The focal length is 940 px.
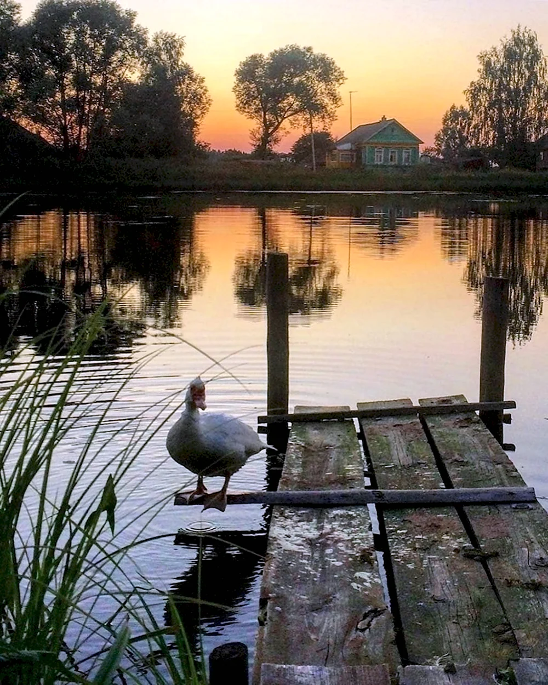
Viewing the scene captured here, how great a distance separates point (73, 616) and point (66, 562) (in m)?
2.79

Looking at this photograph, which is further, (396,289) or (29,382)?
(396,289)

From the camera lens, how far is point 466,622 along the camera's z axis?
4688 millimetres

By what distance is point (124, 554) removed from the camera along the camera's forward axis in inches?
118

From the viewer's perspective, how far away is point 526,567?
5324 millimetres

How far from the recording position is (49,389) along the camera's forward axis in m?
2.81

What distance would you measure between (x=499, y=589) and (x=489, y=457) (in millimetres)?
2642

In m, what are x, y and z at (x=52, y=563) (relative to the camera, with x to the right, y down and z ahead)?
(-0.67, 0.67, 2.86)

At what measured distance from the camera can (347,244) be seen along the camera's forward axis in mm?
31297

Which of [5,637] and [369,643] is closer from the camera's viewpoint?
[5,637]

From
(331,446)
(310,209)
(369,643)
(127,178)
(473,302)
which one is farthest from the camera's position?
(127,178)

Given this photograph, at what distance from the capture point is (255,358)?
43.2ft

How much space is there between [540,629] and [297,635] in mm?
1186

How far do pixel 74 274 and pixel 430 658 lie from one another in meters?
19.3

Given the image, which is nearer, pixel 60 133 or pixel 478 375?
pixel 478 375

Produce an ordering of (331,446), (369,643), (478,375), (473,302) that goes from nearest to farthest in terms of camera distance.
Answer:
1. (369,643)
2. (331,446)
3. (478,375)
4. (473,302)

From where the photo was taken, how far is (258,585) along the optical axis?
6621mm

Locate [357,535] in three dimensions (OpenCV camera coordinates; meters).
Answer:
(0.52, 1.20, 5.88)

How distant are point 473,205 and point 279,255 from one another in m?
49.9

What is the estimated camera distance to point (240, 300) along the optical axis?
19453 millimetres

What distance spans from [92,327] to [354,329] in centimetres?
1338

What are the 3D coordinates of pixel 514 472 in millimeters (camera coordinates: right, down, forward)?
(1830, 987, 7164)

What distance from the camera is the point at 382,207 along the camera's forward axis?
56531 millimetres
